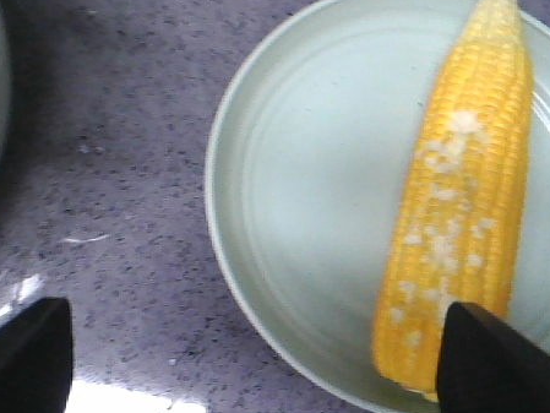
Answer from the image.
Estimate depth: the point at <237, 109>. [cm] About 28.0 cm from the camera.
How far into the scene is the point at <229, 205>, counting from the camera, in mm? About 277 mm.
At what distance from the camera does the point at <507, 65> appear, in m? It's roughly 0.260 m from the lens.
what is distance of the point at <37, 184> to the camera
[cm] That's 29.2 cm.
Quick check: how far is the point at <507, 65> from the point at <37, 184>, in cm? Roughly 22.1 cm in a straight line.
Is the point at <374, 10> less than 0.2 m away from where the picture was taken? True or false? false
